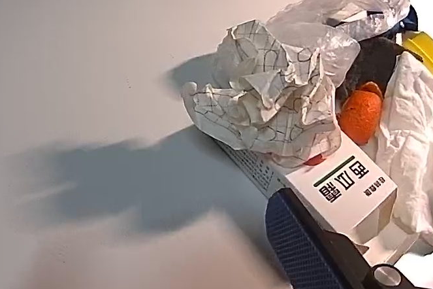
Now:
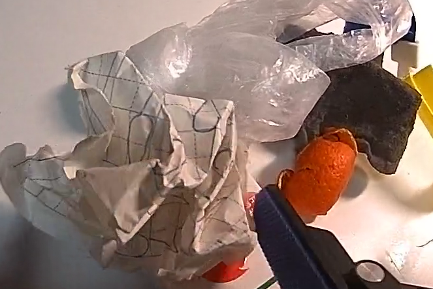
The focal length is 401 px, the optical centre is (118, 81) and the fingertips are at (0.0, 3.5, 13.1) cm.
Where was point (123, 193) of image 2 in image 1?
[265, 84]
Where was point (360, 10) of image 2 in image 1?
[375, 3]
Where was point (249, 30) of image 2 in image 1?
[305, 20]
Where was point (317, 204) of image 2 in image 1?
[361, 132]
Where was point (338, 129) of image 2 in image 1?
[368, 83]
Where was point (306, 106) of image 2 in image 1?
[347, 63]
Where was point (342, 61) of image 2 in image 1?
[366, 33]
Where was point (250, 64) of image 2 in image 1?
[309, 38]
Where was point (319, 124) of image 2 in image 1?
[355, 85]
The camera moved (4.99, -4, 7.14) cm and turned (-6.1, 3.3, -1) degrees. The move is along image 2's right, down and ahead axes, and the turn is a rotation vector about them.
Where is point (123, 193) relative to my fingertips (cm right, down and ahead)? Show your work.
In image 1: (265, 84)
Lens distortion: small
With the camera's turn undone = (265, 84) rotated by (6.1, -3.3, 1) degrees = (240, 44)
Parallax in y = 44 - 193 = -149 px
Pixels from centre = 44 - 81 = -37 px
Depth = (focal length × move down - pixels from centre × move ahead) / parallax = (401 × (-4) - (-37) × 7.14) / (-149) = (-1604 - (-264.18)) / (-149) = -1339.82 / (-149) = 9.0 cm
Right of the camera = (x - centre x) × depth / focal length = (123 - 118) × 9.0 / 401 = 0.1 cm
Down from the camera = (y - centre y) × depth / focal length = (193 - 81) × 9.0 / 401 = 2.5 cm
From the fingertips = (right, down, depth) - fingertips = (0.1, 2.5, 9.0) - (0.0, 3.5, 13.1) = (0.1, -1.0, -4.1) cm
Would the fingertips close on that exact spot? no
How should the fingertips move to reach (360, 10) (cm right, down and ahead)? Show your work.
In image 1: (375, 3)
Lens distortion: too large to triangulate
Depth by eye ≈ 14.5 cm
Right of the camera ≈ 10.2 cm
Down from the camera ≈ -3.0 cm
From the fingertips = (right, down, depth) - fingertips = (10.2, -3.0, 14.5) - (0.0, 3.5, 13.1) = (10.2, -6.5, 1.4) cm
Would the fingertips close on that exact spot? no
